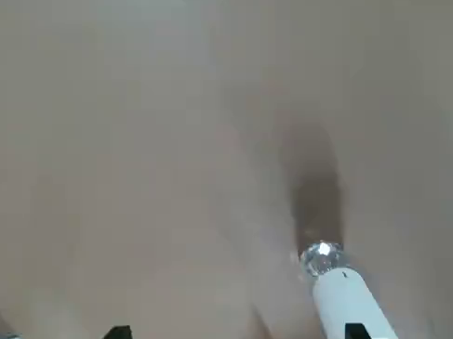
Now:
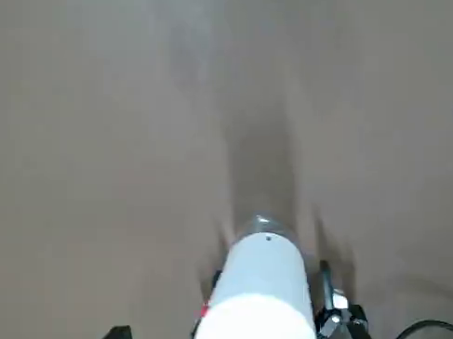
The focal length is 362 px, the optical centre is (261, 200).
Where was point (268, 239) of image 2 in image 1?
[344, 275]
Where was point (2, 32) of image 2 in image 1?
[98, 127]
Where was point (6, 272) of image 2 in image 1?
[120, 304]
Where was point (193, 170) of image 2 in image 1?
[263, 215]
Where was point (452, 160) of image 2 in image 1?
[449, 187]
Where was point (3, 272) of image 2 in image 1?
[117, 304]
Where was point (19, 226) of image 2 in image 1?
[127, 270]
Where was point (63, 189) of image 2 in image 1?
[161, 240]
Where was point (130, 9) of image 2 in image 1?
[206, 101]
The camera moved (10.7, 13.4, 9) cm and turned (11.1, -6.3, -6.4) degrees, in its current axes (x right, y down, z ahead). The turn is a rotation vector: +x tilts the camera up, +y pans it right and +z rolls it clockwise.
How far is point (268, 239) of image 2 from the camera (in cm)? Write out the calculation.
In image 1: (344, 275)
Lens distortion: small
With the camera's turn undone = (344, 275) rotated by (-11.1, 6.3, 6.4) degrees = (380, 368)
Disparity in y = 368 - 239 = 129 px
Pixels from centre = 368 - 200 = 168 px
Depth = (focal length * move down - pixels from centre * move ahead) / disparity = (362 * 13.4 - 168 * 9) / 129 = (4850.8 - 1512) / 129 = 3338.8 / 129 = 25.9 cm
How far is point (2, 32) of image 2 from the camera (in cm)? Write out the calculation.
In image 1: (98, 127)
Lens distortion: small
With the camera's turn undone = (98, 127) rotated by (-11.1, 6.3, 6.4) degrees = (152, 185)
Disparity in y = 185 - 32 = 153 px
Pixels from centre = 185 - 200 = -15 px
Depth = (focal length * move down - pixels from centre * move ahead) / disparity = (362 * 13.4 - (-15) * 9) / 153 = (4850.8 - (-135)) / 153 = 4985.8 / 153 = 32.6 cm
